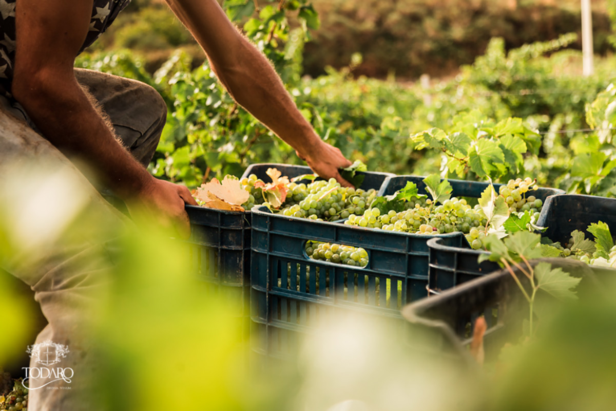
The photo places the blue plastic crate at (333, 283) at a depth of 1.44 meters.
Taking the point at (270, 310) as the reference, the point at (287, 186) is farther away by 0.24 meters.
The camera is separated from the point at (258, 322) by 1.53 meters.
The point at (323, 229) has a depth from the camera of 1.44 meters.
